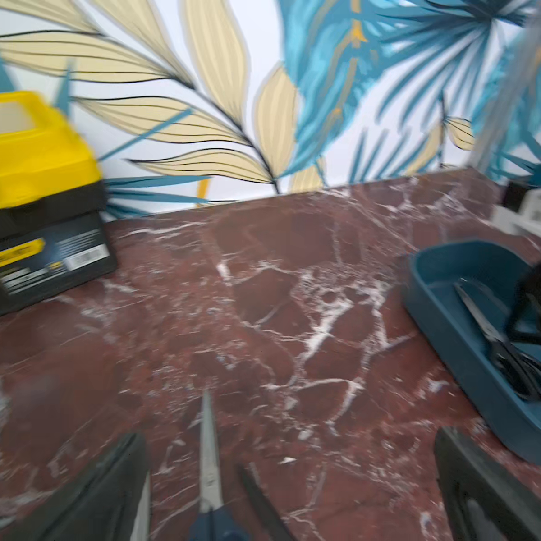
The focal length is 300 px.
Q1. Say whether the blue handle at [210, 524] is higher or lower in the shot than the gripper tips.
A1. Lower.

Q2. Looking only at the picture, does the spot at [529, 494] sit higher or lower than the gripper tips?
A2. Lower.

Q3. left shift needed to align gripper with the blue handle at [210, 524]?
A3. Yes.

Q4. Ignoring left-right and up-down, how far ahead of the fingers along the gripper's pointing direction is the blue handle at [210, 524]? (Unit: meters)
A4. Approximately 0.062 meters.

